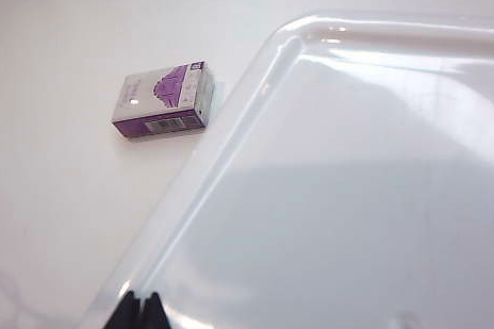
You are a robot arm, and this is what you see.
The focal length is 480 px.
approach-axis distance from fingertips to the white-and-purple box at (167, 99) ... 11 inches
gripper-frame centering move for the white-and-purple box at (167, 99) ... 1 inch left, then 4 inches down
